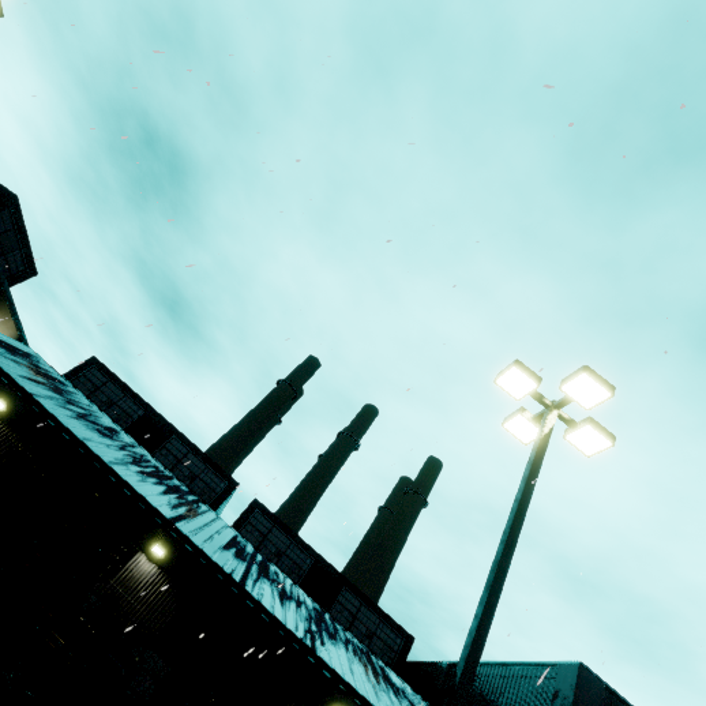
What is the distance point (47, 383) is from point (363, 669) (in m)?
15.7

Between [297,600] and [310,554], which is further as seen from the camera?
[310,554]

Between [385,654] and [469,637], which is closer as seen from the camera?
[469,637]

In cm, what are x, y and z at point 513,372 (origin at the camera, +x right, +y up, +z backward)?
(321, -36, -877)

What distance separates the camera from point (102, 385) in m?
24.0

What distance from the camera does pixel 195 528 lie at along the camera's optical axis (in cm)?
1510

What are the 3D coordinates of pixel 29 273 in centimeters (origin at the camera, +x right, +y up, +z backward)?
(-1605, 403, -2149)

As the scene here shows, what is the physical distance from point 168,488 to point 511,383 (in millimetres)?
13941

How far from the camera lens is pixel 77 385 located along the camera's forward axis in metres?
23.5

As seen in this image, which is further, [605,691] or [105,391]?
[105,391]

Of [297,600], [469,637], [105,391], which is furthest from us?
[105,391]

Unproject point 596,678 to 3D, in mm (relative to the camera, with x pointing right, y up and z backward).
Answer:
(7779, -10334, -14440)

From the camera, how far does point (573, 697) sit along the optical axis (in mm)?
13912

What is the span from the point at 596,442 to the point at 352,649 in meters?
13.6

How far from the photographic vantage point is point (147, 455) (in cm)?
1951

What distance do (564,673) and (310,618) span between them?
8.68 metres

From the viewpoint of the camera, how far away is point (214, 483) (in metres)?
23.5

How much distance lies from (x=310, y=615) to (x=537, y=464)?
12.8 m

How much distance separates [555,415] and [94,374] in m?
23.9

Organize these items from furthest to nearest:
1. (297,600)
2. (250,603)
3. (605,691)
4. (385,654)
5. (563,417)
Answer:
(385,654) > (297,600) > (605,691) > (250,603) > (563,417)

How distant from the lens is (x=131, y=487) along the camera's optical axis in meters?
13.5

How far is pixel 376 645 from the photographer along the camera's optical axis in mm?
22380

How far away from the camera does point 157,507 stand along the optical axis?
13765mm
